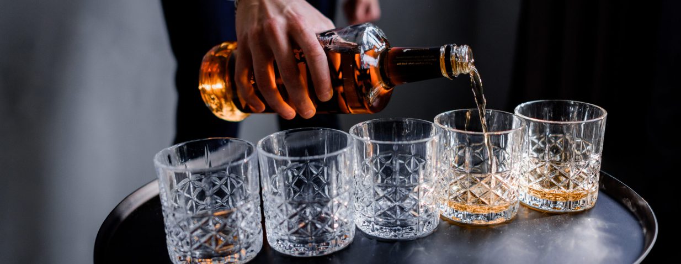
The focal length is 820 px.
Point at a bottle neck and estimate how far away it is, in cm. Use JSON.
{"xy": [426, 63], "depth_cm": 68.4}
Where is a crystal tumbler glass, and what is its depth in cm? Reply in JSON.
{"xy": [308, 191], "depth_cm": 64.9}
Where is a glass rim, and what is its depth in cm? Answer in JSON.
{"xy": [204, 170], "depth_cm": 61.1}
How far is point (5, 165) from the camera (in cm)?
89.5
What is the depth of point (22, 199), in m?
0.925
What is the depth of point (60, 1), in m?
0.931
